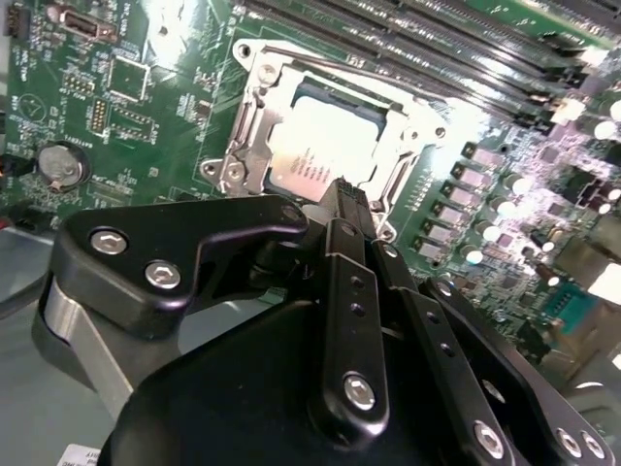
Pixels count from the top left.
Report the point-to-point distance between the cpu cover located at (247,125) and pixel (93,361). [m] 0.124 m
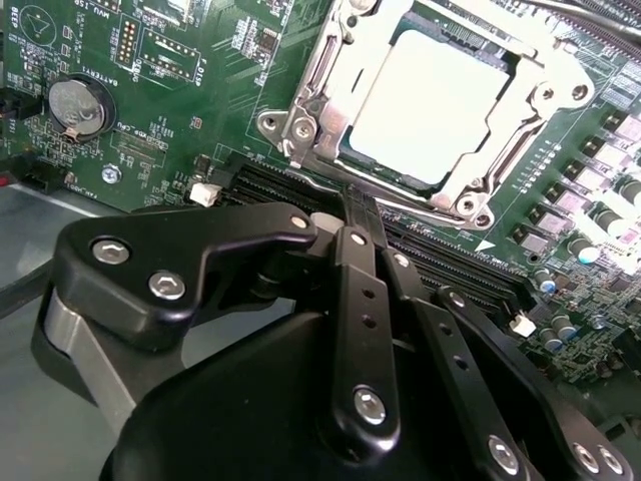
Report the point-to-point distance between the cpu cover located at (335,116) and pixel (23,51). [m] 0.113 m
